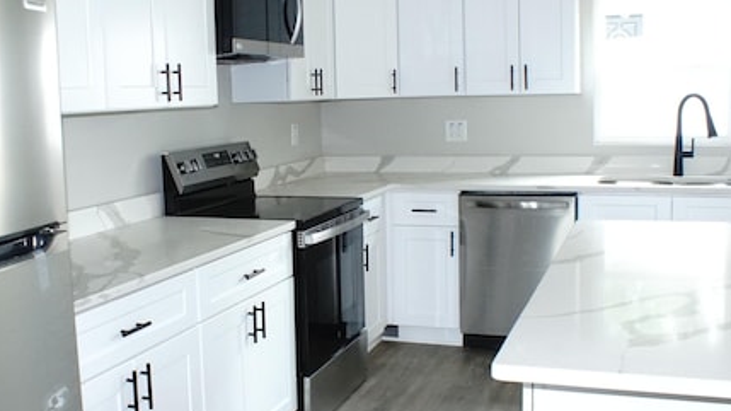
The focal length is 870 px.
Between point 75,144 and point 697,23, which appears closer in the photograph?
point 75,144

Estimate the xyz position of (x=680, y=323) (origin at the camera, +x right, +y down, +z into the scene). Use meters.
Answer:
(0.64, 0.24, 1.79)

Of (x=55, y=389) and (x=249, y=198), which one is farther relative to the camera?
(x=249, y=198)

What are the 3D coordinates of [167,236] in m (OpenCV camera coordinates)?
(-0.69, 0.11, 3.01)

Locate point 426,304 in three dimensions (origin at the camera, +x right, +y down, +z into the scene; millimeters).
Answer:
(319, 515, 4569)

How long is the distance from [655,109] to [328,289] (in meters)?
2.34

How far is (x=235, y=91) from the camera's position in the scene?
4170mm

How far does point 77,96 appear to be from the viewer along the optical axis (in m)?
2.53

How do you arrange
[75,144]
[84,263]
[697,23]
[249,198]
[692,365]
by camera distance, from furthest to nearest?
1. [697,23]
2. [249,198]
3. [75,144]
4. [84,263]
5. [692,365]

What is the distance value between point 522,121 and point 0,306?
385cm

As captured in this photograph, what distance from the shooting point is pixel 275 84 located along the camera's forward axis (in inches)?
162

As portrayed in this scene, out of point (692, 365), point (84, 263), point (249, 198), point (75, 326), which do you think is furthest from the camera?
point (249, 198)

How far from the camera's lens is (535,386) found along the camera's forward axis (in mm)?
1686

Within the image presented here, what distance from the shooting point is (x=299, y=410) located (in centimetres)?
344

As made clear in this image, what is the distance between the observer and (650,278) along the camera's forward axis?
7.17ft

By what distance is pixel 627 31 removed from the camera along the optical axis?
190 inches

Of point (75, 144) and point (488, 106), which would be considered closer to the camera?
point (75, 144)

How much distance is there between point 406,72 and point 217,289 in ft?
7.60

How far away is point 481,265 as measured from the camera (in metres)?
4.43

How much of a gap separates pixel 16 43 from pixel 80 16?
1005mm

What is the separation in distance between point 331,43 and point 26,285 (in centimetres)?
320

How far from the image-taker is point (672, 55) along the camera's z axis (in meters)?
4.81

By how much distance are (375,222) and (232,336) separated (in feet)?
5.25
